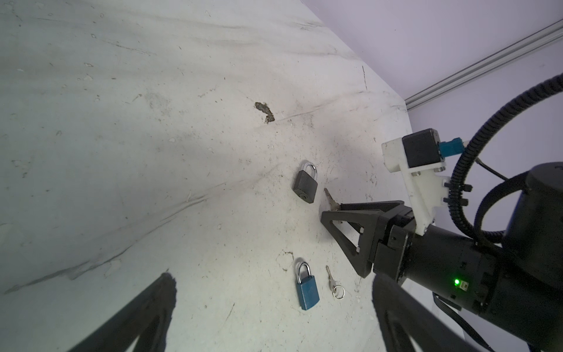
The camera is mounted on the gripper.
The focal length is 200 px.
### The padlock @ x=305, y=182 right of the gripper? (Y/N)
Y

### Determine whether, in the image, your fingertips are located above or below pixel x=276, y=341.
The fingertips appear above pixel x=276, y=341 in the image.

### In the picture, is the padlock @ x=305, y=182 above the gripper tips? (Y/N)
Y.

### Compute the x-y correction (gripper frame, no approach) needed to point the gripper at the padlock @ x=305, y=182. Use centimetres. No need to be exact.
The sideways and vertical offset from the gripper's axis to the padlock @ x=305, y=182 is 4 centimetres to the right and 4 centimetres down.

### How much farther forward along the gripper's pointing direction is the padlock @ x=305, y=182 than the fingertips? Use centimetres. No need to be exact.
The padlock @ x=305, y=182 lies ahead of the gripper tips, along the gripper axis, by 16 centimetres.

